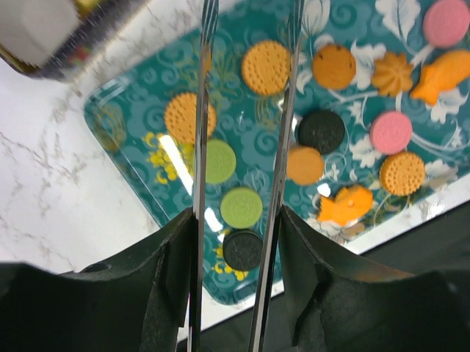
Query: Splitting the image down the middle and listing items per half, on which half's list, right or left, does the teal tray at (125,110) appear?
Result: left
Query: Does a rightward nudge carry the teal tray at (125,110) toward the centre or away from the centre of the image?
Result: toward the centre
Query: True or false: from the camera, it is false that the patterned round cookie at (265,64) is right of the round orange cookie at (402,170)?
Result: true
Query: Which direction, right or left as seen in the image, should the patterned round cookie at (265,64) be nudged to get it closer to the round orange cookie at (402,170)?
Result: right
